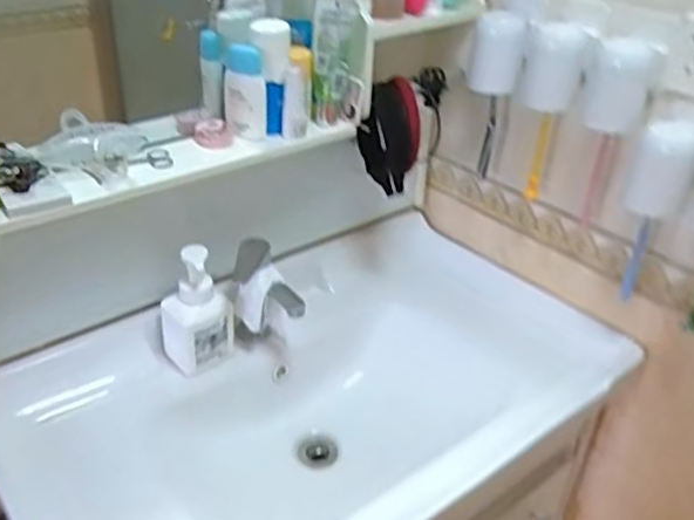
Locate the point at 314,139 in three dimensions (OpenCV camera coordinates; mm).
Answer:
(-43, -161, 915)

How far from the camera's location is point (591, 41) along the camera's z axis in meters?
0.885

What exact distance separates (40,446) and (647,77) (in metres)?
0.848

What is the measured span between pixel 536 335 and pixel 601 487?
10.85 inches

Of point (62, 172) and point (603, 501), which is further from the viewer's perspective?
point (603, 501)

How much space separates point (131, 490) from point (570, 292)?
27.25 inches

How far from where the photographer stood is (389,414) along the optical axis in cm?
103.4

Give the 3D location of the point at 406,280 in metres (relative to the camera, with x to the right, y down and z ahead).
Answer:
(0.099, 0.035, 1.168)

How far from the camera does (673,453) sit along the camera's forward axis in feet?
3.320

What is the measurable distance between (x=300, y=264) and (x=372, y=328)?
15.5 centimetres

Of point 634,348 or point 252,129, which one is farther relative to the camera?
point 634,348

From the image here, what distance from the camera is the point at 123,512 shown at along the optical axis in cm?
77.1

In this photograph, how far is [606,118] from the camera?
0.884 m

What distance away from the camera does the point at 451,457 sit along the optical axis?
2.780 feet

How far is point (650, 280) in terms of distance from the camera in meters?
0.953

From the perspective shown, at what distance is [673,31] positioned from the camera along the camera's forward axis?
2.753 ft

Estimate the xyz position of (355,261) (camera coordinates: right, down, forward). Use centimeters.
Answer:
(1.4, 0.3, 116.5)

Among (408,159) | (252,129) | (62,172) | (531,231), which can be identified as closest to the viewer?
(62,172)

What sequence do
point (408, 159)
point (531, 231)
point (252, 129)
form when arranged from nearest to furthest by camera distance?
point (252, 129), point (408, 159), point (531, 231)

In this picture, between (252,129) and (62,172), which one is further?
(252,129)

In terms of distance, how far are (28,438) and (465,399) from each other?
61.9 centimetres

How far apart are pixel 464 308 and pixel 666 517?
1.397 ft

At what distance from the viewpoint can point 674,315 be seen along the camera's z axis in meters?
0.944
